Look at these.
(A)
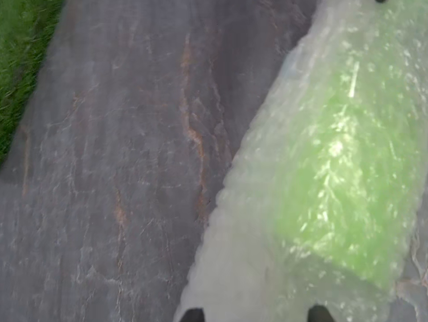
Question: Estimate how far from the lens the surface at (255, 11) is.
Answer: That's 27.0 cm.

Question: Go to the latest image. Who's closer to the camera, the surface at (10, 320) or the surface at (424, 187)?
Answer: Closer: the surface at (424, 187)

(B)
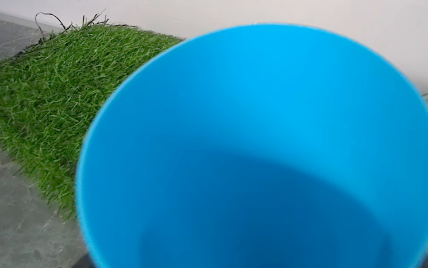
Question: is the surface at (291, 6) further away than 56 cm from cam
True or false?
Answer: False.

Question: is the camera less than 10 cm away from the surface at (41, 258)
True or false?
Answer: False.

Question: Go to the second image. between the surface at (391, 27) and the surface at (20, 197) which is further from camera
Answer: The surface at (20, 197), I'd say.

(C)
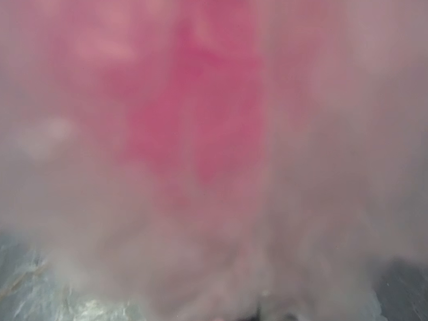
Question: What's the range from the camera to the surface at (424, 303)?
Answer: 14.1 cm.

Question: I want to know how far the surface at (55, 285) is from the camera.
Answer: I'd estimate 16.3 cm.

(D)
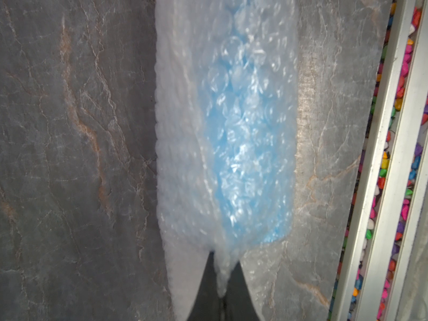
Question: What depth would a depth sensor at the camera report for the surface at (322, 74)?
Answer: It's about 16.3 cm away.

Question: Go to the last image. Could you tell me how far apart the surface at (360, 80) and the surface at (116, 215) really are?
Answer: Roughly 26.5 cm in a straight line.

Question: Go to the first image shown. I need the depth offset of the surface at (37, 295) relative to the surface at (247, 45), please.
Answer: 10.8 cm farther.

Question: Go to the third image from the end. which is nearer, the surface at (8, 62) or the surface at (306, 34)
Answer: It's the surface at (306, 34).

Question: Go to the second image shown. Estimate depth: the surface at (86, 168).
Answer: About 6.9 cm.

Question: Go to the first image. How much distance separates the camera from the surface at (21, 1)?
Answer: Close to 40.7 cm.

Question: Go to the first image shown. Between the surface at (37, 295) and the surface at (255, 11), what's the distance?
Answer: Approximately 38.0 cm.

